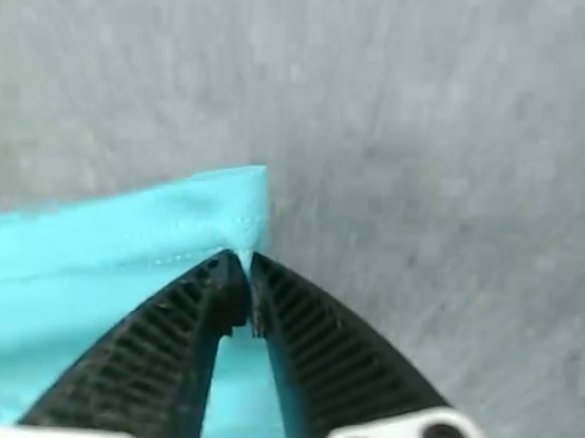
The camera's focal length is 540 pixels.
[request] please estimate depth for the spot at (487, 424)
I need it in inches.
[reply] 7.8 inches
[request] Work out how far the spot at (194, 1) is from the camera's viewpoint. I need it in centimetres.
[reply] 19.7 centimetres
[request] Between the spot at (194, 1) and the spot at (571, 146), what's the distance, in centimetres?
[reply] 14.7 centimetres
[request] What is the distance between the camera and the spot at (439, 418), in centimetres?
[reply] 8.2 centimetres
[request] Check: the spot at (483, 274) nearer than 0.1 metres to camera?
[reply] No
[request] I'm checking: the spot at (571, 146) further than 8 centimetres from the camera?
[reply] Yes
